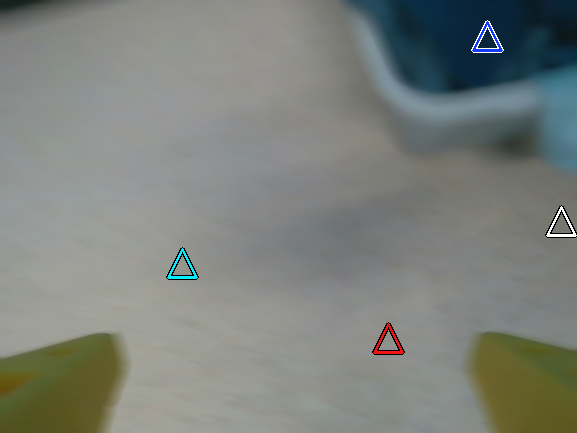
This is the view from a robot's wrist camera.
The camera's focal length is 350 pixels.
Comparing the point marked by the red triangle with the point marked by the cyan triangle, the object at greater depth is the point marked by the cyan triangle.
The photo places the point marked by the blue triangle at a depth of 22.5 cm.
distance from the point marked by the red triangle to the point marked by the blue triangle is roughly 21.1 cm
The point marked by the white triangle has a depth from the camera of 26.4 cm.
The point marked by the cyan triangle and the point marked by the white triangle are 29.7 cm apart.
